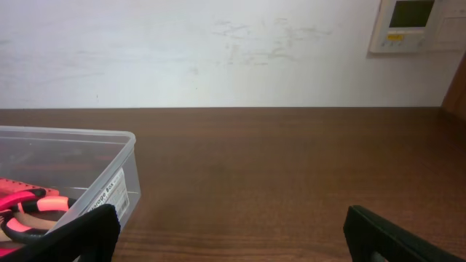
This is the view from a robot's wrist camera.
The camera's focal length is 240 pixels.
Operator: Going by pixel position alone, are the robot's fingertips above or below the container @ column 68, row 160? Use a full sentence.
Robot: The robot's fingertips appear below the container @ column 68, row 160 in the picture.
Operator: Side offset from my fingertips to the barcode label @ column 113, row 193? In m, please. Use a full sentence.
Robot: The side-to-side move that centers the gripper on the barcode label @ column 113, row 193 is 0.129 m left.
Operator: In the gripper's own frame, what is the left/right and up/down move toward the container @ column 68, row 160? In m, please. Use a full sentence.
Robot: To center the container @ column 68, row 160 on the tool axis, the gripper moves 0.234 m left and 0.108 m down.
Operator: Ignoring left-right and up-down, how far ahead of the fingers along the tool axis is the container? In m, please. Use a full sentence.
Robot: The forward distance from the fingertips along the tool axis to the container is 0.214 m.
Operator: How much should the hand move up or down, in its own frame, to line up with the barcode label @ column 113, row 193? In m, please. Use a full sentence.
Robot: The up/down move of the end effector in its own frame that lines it up with the barcode label @ column 113, row 193 is 0.099 m down.
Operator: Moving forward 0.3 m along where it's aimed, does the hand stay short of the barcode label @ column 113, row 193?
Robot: nope
